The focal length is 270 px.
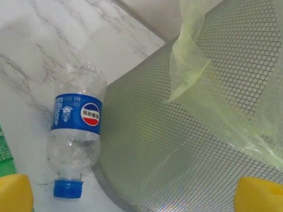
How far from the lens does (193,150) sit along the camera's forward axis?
242 mm

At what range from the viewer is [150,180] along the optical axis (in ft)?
0.956

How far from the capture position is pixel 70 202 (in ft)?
1.015

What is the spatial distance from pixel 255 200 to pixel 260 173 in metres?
0.145

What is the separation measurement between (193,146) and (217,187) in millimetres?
45

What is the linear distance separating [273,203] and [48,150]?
0.878 ft

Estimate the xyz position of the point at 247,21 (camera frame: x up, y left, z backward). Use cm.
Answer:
(5.8, -7.3, -18.7)

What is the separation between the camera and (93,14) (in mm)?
458

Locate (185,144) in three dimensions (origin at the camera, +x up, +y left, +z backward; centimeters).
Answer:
(-3.5, -4.0, -24.6)

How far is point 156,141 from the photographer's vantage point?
0.268 m

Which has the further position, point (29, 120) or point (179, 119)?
point (29, 120)

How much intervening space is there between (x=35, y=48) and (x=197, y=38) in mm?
221

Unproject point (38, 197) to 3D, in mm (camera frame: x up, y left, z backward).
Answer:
(-99, 112, -286)

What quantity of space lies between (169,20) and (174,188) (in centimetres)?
41.1

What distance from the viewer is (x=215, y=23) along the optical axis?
220mm

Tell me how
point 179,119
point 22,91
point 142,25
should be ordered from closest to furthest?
1. point 179,119
2. point 22,91
3. point 142,25

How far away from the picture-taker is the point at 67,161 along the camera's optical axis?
0.293 meters

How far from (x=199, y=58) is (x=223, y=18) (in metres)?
0.036

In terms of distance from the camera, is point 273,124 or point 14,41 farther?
point 14,41

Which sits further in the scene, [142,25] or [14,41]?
[142,25]

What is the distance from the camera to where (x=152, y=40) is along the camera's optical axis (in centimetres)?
56.3

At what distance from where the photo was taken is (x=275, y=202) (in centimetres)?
7.3

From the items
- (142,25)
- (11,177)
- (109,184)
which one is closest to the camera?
(11,177)
